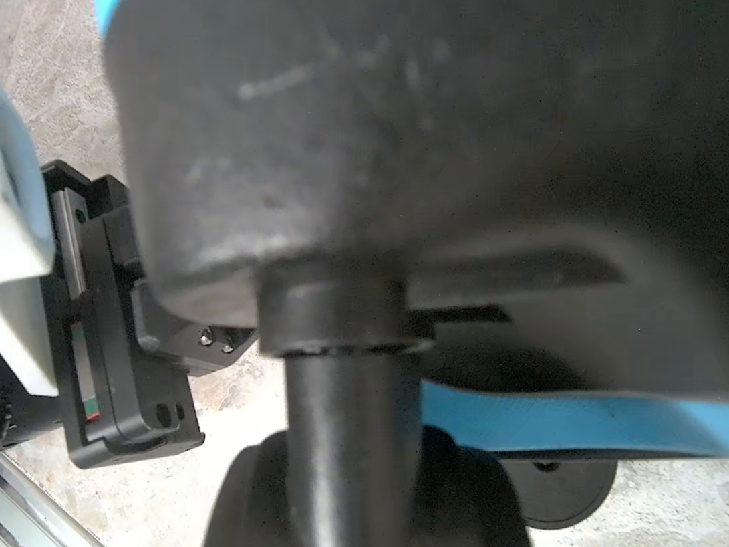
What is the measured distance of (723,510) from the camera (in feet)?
0.648

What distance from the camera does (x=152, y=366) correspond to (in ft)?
0.470

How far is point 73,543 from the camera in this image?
1.009 ft

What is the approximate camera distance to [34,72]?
1.238 feet

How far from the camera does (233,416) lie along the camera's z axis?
280 millimetres

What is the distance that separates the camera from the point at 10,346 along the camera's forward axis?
11.0 cm

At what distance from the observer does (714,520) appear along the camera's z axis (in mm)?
198

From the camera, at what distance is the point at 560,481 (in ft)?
0.714
